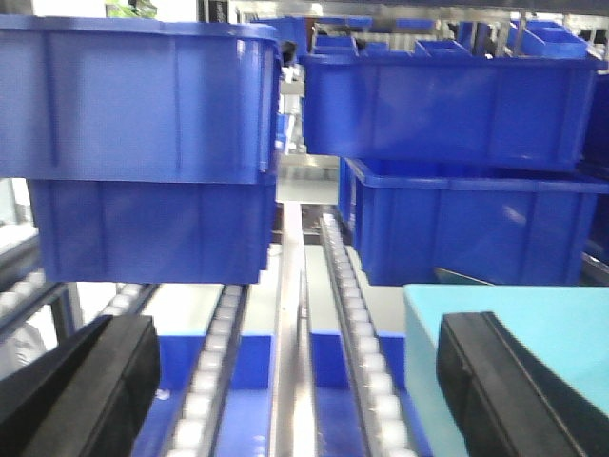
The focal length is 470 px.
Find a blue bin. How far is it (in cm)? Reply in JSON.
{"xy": [375, 107], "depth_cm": 76.5}
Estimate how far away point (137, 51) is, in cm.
50.0
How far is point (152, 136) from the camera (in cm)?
52.9
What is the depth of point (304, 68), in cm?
79.2
